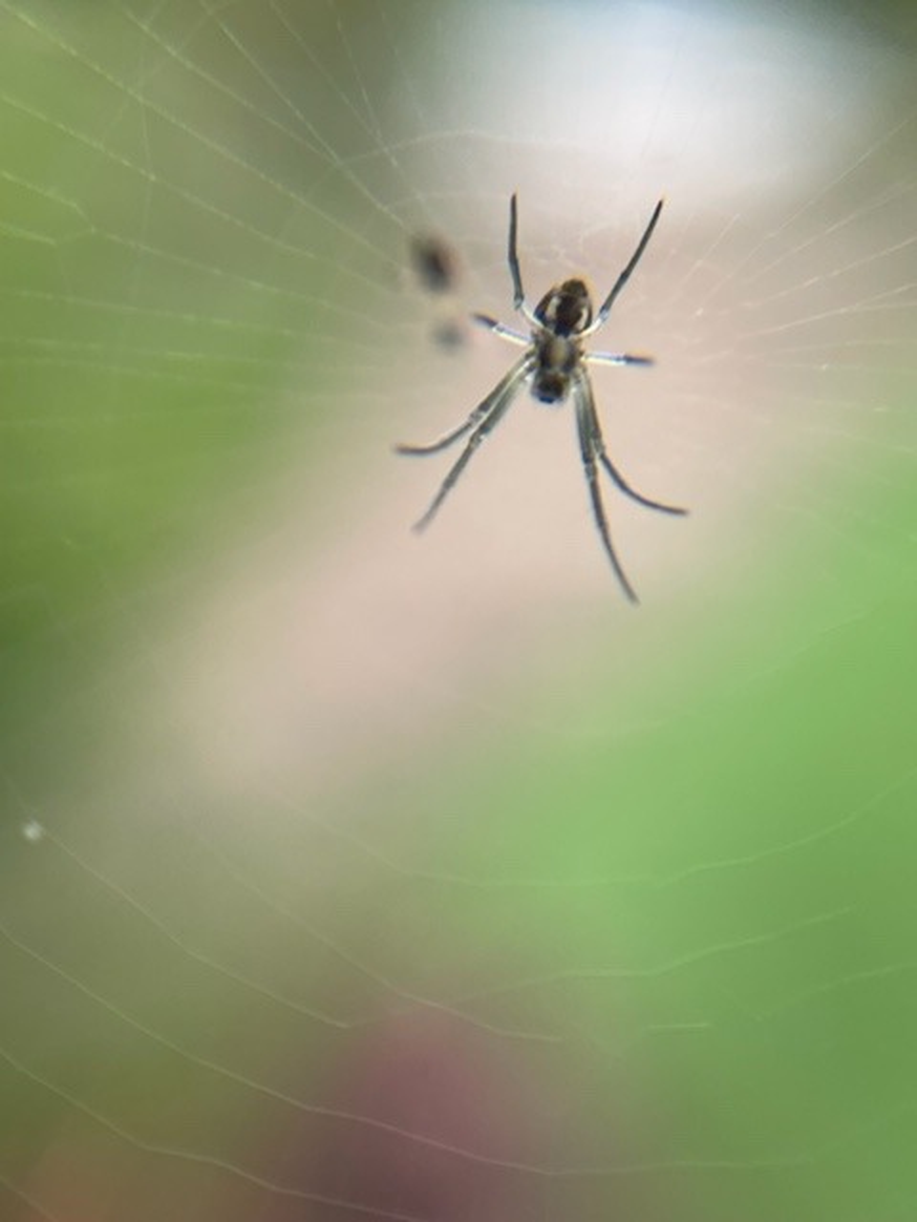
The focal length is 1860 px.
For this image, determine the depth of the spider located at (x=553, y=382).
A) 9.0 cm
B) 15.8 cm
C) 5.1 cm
A
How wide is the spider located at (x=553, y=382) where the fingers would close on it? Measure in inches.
0.5 in.
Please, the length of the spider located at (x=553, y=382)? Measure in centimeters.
2.0 cm.
